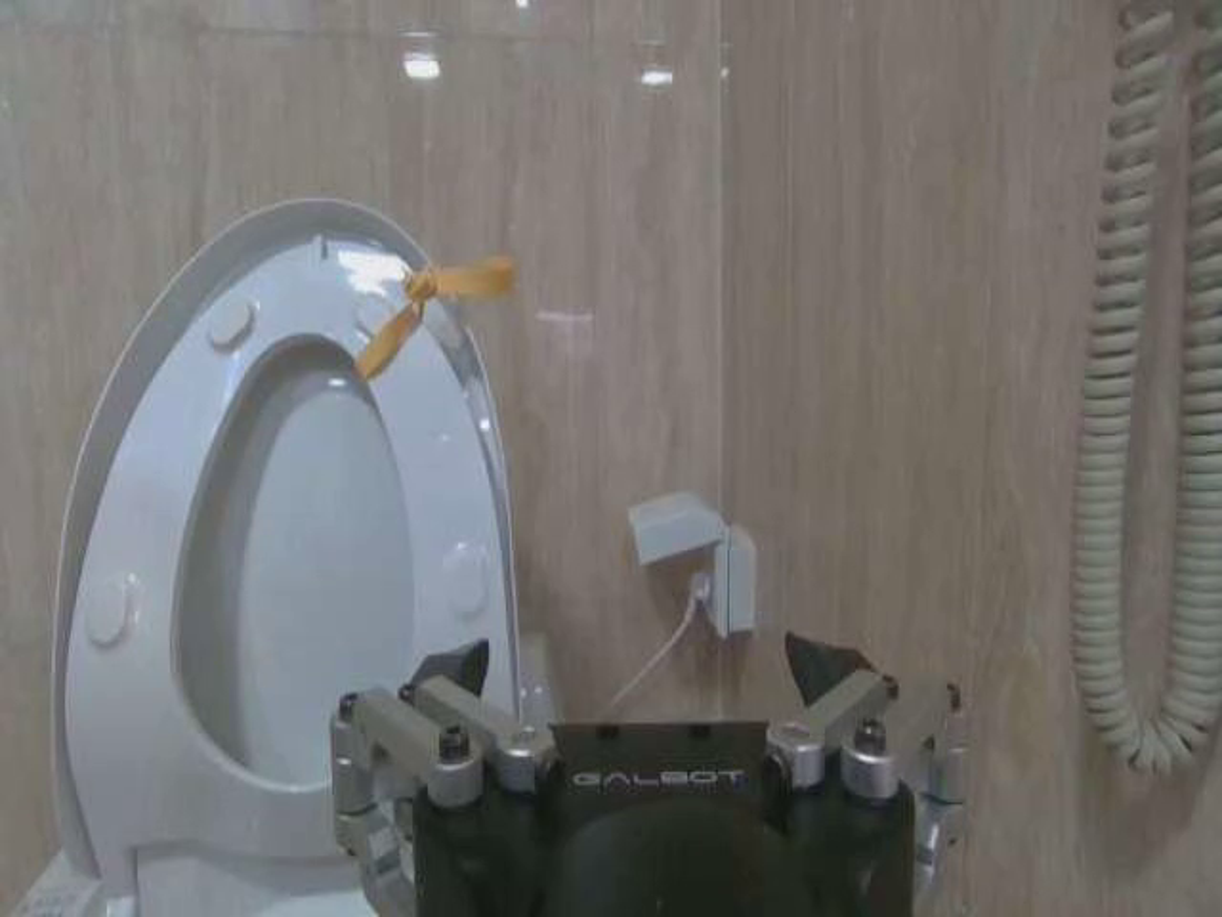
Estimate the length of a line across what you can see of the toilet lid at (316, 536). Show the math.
Physical size ≈ 37.9 cm
Edges: (61, 544), (508, 530)
Apparent size = √((508 − 61)² + (544 − 530)²) = 447 px
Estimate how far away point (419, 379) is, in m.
0.571
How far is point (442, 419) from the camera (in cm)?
56.6
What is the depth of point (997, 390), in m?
0.363
